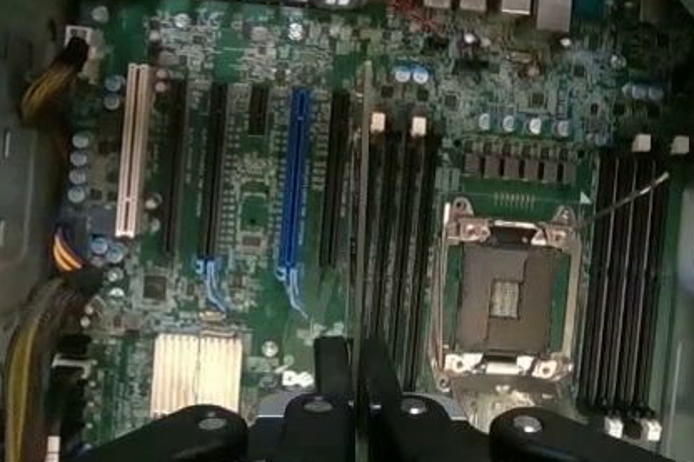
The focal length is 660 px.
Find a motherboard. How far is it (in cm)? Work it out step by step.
Pixel: (292, 175)
Edge pixels: (60, 218), (674, 210)
Apparent size = √((674 − 60)² + (218 − 210)²) = 614 px
Physical size ≈ 32.2 cm
Depth = focal length × physical size ÷ apparent size = 660 × 32.2 ÷ 614 = 34.6 cm
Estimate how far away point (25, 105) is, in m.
0.271
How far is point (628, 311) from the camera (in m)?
0.345
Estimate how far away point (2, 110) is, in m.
0.272
